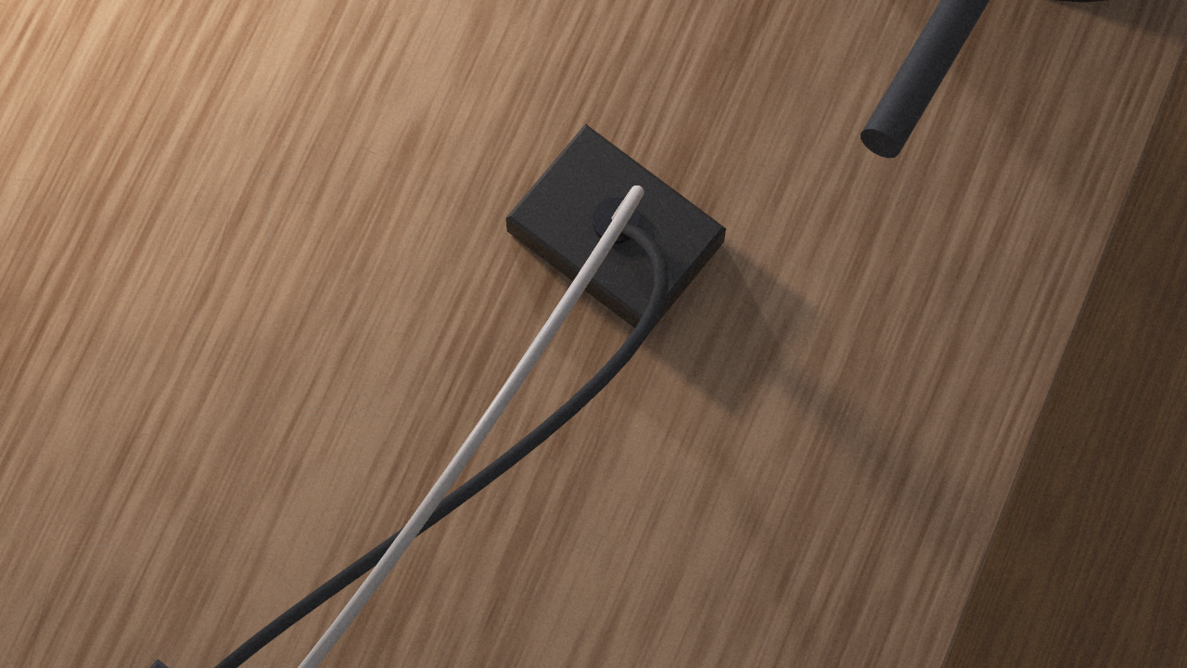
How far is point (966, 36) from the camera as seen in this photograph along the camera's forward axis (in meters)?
1.507

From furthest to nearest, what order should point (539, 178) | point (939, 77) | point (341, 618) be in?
point (539, 178)
point (939, 77)
point (341, 618)

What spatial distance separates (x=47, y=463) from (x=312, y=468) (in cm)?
14.1

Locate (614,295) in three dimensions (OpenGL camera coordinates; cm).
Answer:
(1.1, 2.0, -156.7)

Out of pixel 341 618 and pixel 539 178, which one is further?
pixel 539 178

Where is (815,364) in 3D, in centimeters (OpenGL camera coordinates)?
(12.0, -1.6, -158.4)

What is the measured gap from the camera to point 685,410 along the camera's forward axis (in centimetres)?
157.7

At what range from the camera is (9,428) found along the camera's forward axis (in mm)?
1572

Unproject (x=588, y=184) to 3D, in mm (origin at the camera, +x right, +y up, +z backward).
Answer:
(-3, 81, -1585)

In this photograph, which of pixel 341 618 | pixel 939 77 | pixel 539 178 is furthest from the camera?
pixel 539 178

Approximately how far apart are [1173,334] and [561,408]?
1.264 meters

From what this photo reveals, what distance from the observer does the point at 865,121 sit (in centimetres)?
162.4

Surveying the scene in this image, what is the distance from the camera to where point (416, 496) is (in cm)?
156.3

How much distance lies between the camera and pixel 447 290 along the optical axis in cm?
159.5

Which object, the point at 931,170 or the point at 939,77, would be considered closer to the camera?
the point at 939,77

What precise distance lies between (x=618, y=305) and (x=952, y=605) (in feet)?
0.779

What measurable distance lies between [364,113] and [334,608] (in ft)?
0.909

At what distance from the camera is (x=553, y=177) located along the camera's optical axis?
158.6cm

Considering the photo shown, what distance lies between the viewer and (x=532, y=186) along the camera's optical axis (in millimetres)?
1586

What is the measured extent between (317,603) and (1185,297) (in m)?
1.332

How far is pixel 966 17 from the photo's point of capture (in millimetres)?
1504

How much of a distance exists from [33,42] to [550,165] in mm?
300

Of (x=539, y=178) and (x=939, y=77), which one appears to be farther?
(x=539, y=178)
